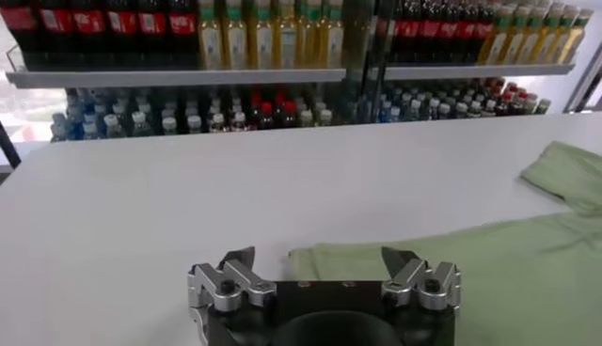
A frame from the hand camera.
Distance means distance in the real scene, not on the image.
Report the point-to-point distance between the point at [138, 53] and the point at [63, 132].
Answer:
roughly 316 millimetres
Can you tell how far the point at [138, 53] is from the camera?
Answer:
roughly 814 millimetres
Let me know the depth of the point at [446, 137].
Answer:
roughly 472 millimetres
